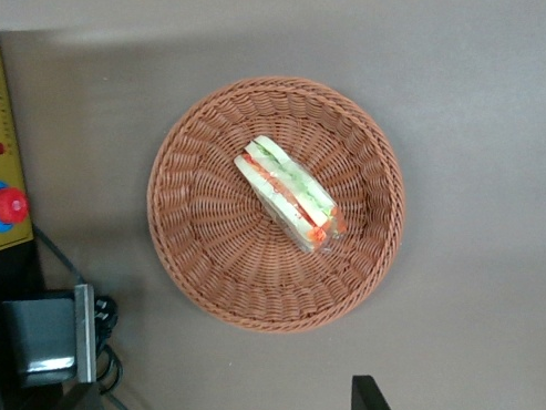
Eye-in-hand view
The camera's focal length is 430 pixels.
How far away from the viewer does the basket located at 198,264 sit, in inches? 21.1 inches
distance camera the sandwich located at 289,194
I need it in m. 0.435 metres
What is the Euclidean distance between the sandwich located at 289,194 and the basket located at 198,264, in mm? 170 millimetres
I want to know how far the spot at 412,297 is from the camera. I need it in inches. 21.4 inches
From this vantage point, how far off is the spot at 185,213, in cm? 53.8 centimetres
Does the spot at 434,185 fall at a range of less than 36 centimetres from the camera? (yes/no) no
